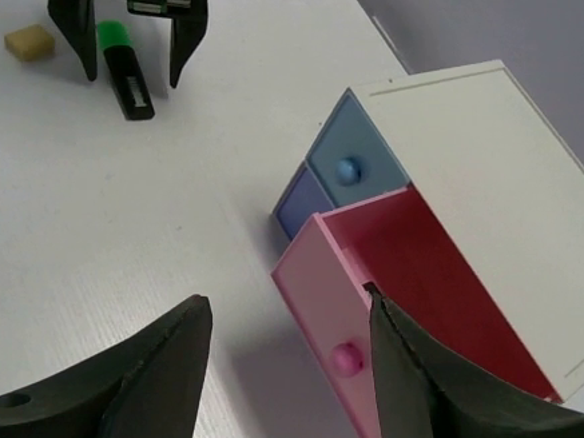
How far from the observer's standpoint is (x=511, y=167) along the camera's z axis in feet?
1.209

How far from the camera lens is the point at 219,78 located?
1.760 ft

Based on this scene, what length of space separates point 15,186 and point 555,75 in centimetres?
51.3

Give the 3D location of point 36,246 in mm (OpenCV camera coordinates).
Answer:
(-183, 20, 380)

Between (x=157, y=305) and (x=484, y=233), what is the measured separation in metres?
0.236

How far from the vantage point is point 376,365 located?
0.137 m

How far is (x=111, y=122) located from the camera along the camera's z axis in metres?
0.460

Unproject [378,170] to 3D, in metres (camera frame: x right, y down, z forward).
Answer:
(0.057, -0.032, 0.343)

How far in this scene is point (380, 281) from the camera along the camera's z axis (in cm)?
36.4

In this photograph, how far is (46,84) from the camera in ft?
1.499

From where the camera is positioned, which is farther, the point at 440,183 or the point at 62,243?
the point at 62,243

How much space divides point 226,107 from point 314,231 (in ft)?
0.886

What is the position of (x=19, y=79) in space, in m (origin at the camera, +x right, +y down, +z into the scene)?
(-0.227, -0.116, 0.450)

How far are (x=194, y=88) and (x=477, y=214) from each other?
30.8 cm

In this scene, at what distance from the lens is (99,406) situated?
0.074m

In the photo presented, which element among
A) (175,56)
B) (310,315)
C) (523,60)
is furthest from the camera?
(523,60)

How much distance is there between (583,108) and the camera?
51.9cm

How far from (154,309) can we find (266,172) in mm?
171

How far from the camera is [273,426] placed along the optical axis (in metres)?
0.371

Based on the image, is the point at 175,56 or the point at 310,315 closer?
the point at 310,315

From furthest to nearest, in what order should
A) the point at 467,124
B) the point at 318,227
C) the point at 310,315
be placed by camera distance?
1. the point at 467,124
2. the point at 310,315
3. the point at 318,227

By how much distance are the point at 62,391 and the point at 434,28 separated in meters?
0.661

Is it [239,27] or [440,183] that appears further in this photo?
[239,27]
